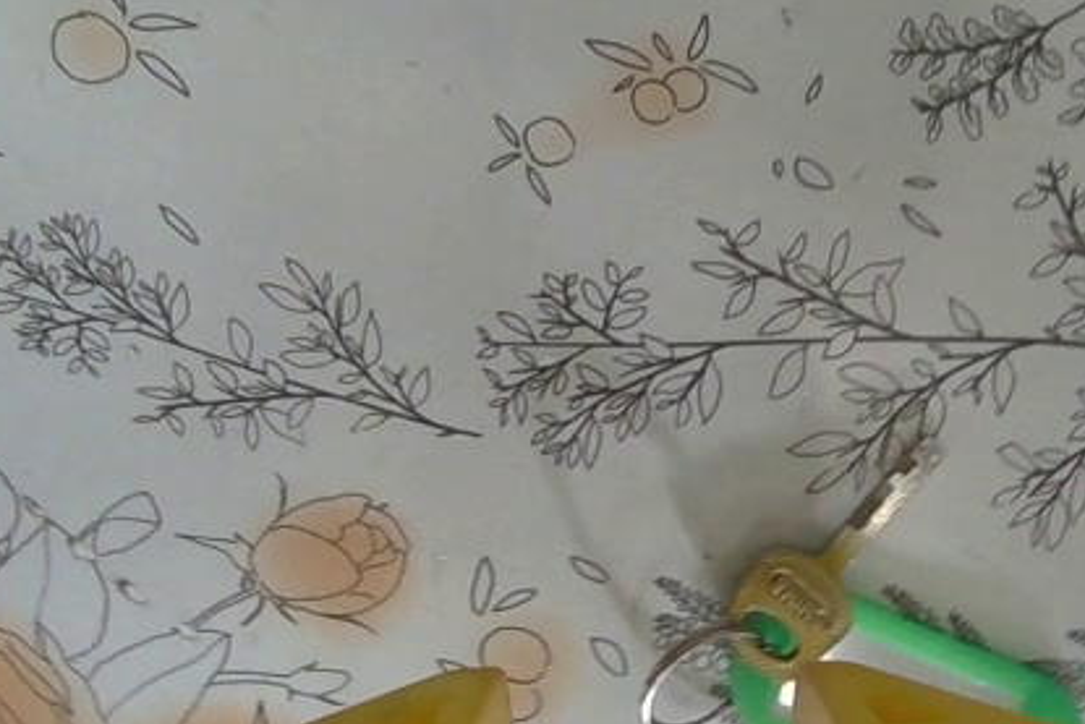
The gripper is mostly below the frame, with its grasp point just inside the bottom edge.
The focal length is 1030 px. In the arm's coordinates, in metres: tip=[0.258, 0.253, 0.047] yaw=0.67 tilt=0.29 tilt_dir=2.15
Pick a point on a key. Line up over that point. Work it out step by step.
Key: at (790, 639)
Where the gripper would land: (644, 572)
Offset right in the image ≈ 0.018 m
Offset up in the image ≈ -0.008 m
Image right, in the arm's axes = (cos(yaw), sin(yaw)) = (cos(0.67), sin(0.67)) = (0.784, 0.621)
Image up, in the arm's axes = (-sin(yaw), cos(yaw)) = (-0.621, 0.784)
Move = offset right × image right + offset up × image up = 0.018 × (0.784, 0.621) + (-0.008) × (-0.621, 0.784) = (0.019, 0.005) m
Target = tip + move = (0.258, 0.253) + (0.019, 0.005) = (0.277, 0.258) m
Distance to move = √(0.019² + 0.005²) = 0.01965 m
Lined up before moving (within 0.02 m)? 0.01965 < 0.02, so yes
